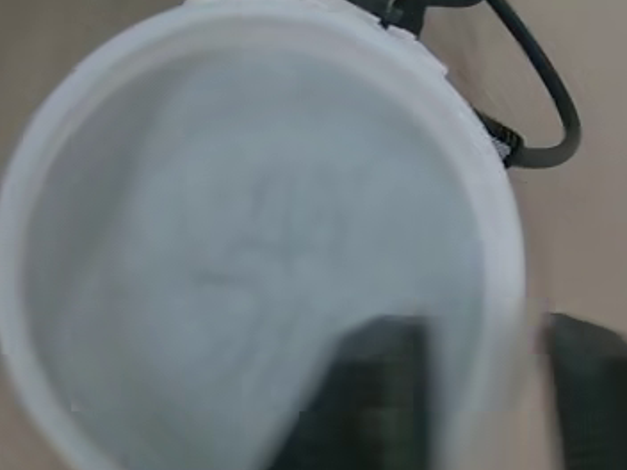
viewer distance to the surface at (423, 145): 0.105 meters
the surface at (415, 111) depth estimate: 0.103 meters
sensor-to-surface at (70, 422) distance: 0.099 meters
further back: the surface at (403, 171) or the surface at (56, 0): the surface at (56, 0)
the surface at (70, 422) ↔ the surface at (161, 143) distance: 0.042 meters
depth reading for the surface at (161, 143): 0.110 meters
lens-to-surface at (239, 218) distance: 0.113 meters
